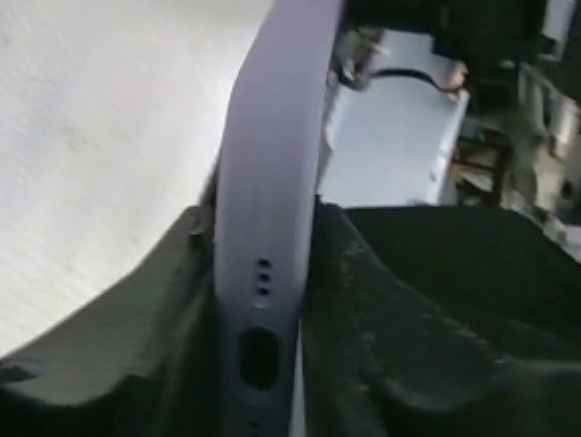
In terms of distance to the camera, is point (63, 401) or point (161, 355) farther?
point (161, 355)

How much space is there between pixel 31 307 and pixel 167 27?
0.433ft

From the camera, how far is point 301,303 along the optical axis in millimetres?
105

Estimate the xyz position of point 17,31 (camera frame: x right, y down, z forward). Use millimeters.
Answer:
(-92, -63, 255)

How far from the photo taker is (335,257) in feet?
0.371

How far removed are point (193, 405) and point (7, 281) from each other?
0.203 meters

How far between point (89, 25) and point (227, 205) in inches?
8.31

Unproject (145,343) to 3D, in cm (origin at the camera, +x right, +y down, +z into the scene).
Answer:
(-1.5, 1.3, 8.3)

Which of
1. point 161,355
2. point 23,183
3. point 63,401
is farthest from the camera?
point 23,183

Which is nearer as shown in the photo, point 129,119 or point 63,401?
point 63,401

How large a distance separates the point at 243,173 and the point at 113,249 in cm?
24.6

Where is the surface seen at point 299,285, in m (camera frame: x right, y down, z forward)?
(0.001, 0.008, 0.104)

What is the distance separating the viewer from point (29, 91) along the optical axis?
26.7cm

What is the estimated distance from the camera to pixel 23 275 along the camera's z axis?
286 mm

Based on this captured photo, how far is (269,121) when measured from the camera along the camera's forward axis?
3.97 inches

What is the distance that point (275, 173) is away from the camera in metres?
0.101

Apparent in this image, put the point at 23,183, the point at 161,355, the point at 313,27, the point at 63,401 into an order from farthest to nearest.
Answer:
the point at 23,183, the point at 313,27, the point at 161,355, the point at 63,401

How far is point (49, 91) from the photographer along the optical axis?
0.277 m

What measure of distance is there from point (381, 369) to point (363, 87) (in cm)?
52.4

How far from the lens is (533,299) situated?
0.185 metres

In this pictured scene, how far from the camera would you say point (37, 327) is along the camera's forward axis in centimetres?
30.1

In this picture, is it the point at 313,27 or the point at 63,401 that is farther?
the point at 313,27
